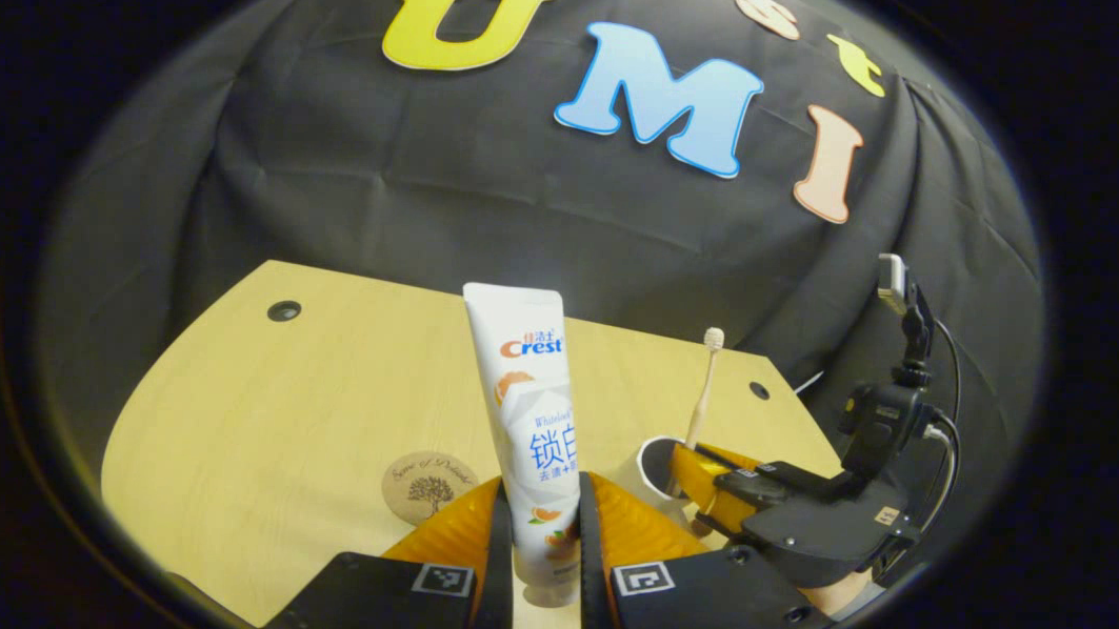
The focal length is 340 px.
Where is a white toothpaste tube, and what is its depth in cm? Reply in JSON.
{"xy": [514, 313], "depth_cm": 10.3}
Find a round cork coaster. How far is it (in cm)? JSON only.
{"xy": [424, 482], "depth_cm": 29.6}
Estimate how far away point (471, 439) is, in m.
0.366
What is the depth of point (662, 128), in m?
0.537
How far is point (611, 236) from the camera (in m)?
0.649
